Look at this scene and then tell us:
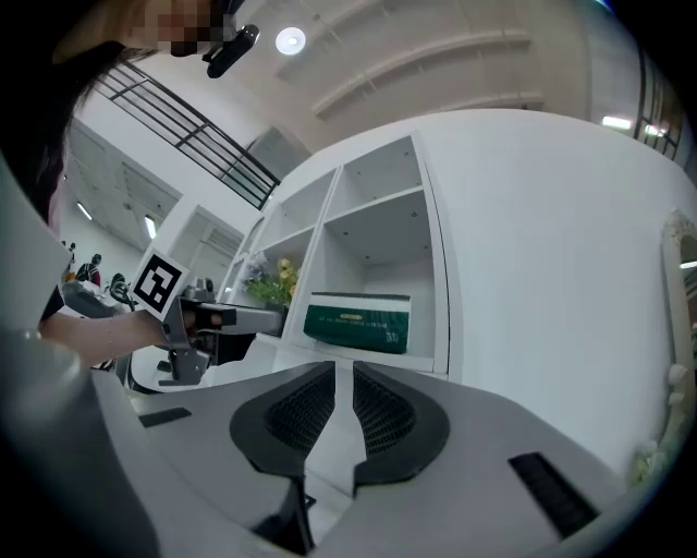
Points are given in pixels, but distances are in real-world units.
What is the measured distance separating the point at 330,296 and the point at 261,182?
312.2 centimetres

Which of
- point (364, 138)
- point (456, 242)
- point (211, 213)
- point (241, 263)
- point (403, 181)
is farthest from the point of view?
point (211, 213)

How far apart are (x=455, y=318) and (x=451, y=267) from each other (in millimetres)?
67

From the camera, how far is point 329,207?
45.4 centimetres

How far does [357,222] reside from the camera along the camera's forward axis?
40.4 cm

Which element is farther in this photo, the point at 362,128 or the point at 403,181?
the point at 362,128

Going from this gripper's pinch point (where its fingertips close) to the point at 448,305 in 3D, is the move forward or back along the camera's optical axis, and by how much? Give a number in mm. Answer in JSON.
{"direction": "forward", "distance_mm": 72}

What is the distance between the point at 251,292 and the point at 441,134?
124.3cm

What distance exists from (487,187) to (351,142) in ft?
5.33

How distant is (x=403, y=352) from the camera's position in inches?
7.58

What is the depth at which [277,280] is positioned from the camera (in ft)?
1.93

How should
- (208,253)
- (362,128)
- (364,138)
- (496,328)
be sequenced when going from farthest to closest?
(208,253) → (362,128) → (364,138) → (496,328)

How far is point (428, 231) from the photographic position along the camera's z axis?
0.38 m

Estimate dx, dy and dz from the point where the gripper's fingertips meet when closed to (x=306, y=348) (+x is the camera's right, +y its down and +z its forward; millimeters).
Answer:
(-65, 71, 165)

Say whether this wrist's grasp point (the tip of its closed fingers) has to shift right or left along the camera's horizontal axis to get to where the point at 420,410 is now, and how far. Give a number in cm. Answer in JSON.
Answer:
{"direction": "right", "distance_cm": 3.5}

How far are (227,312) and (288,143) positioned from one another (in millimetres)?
4369

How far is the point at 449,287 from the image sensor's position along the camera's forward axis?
0.18 m

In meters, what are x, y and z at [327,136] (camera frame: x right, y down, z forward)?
(-0.446, -3.078, 2.939)

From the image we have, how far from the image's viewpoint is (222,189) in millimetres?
1723

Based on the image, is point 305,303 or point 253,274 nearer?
point 305,303

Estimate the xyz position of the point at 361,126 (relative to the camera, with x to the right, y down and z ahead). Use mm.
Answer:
(262, -2960, 2562)

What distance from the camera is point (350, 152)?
50.93 inches

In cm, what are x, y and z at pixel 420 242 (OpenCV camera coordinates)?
(19.8, -9.5, 41.9)

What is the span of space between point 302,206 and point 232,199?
5.932ft

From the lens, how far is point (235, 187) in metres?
2.10

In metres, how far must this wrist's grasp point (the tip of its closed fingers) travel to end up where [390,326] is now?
0.12

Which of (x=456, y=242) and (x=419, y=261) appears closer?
(x=456, y=242)
